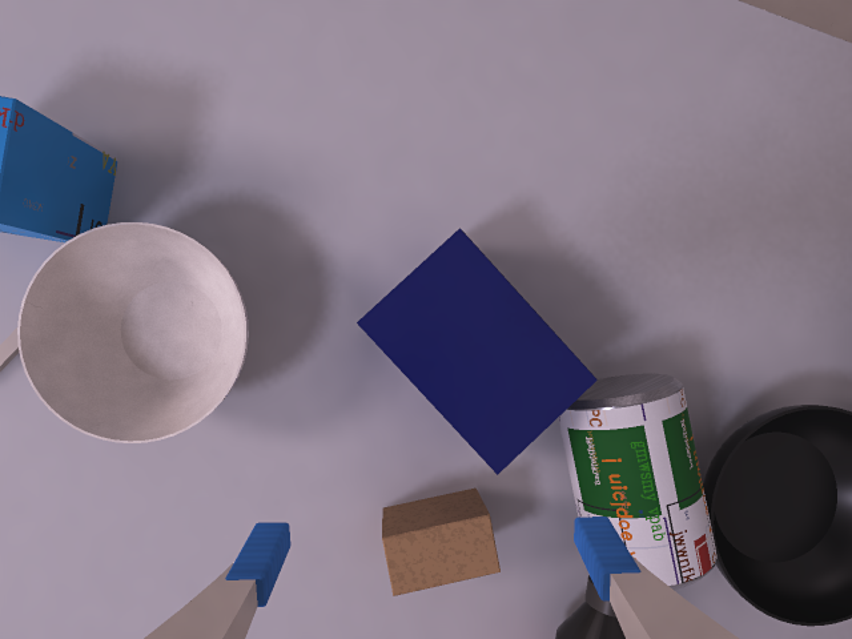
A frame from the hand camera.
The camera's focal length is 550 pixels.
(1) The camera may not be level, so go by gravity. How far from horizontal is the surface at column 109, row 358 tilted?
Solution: Roughly 50°.
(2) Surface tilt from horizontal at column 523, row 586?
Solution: Roughly 0°.
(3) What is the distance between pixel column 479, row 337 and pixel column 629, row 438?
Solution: Roughly 9.8 centimeters.
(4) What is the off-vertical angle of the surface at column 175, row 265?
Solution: Roughly 38°.
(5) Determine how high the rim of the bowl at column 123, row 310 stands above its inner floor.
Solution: Roughly 5.2 centimeters.
